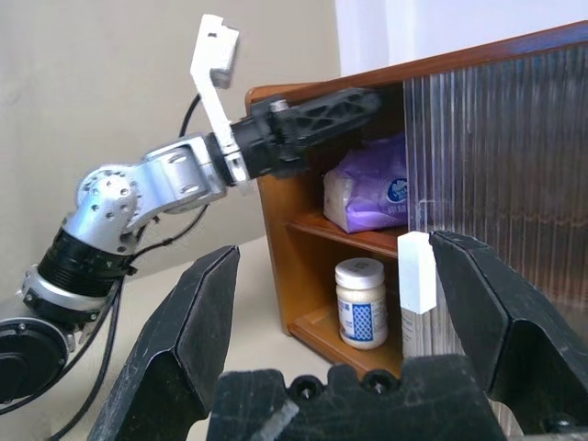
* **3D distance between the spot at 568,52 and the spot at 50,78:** 75.1 cm
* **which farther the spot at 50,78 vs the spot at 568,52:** the spot at 50,78
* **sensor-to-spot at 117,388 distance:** 6.3 cm
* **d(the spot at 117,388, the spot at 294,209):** 35.8 cm
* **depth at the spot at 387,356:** 35.5 cm
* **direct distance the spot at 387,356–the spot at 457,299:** 29.4 cm
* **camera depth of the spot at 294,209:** 41.7 cm
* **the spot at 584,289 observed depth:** 18.1 cm
